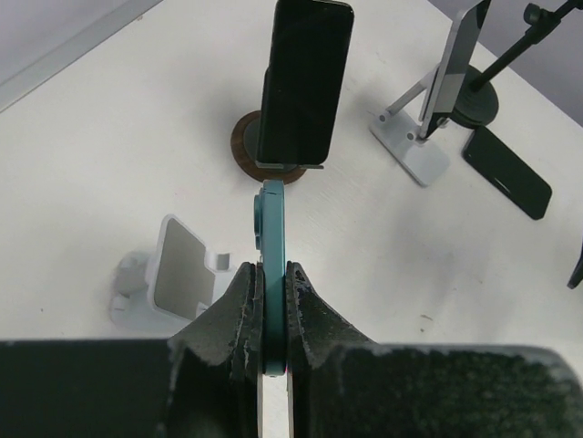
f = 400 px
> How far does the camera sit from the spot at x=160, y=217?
379 mm.
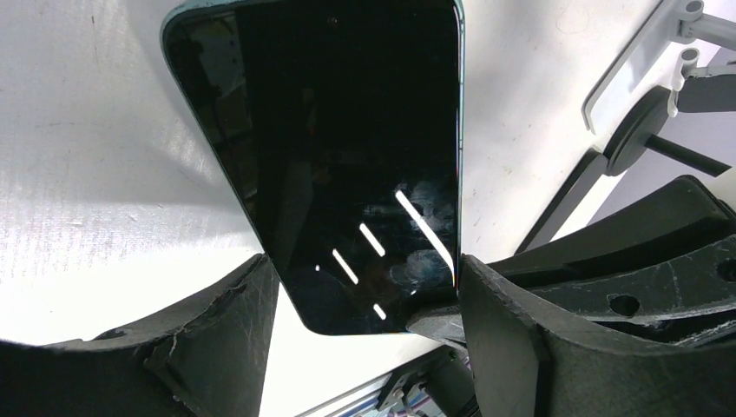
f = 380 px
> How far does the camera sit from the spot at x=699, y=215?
137 mm.
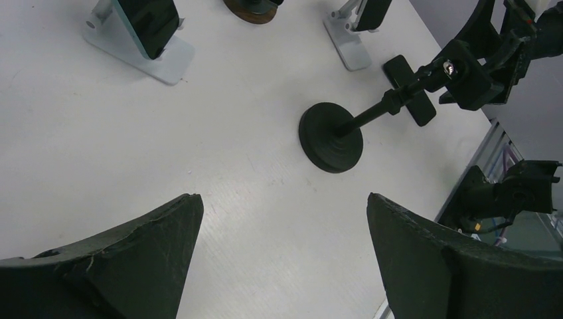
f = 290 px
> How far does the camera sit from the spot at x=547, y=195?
436 mm.
